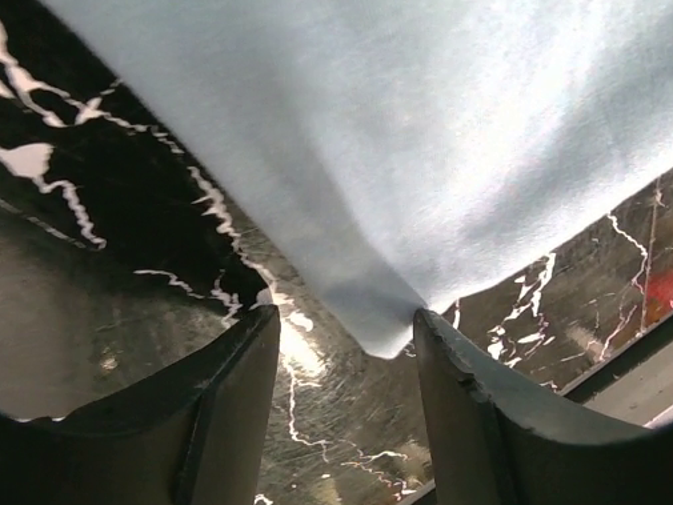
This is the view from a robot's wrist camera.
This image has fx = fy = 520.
Pixel (3, 328) further away than pixel (555, 428)? Answer in JSON.
Answer: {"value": true}
How much distance separates the camera from pixel (481, 143)? Answer in cm. A rough figure will do. Answer in JSON.
Answer: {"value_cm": 13}
How distant is pixel (3, 328) from pixel (555, 428)? Answer in cm. A rough figure will do. Answer in JSON.
Answer: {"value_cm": 12}
How far away does pixel (597, 373) sit from the point where this was shot? Answer in cm. A rough figure will do. Answer in JSON.
Answer: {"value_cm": 31}
So how far away from us is pixel (583, 131) in this picture? Answer in cm. A rough figure will do. Answer in JSON.
Answer: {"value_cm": 13}
Work out how far pixel (117, 133) is from the camera's viewpoint. Answer in cm. A rough figure will do. Answer in JSON.
Answer: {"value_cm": 10}
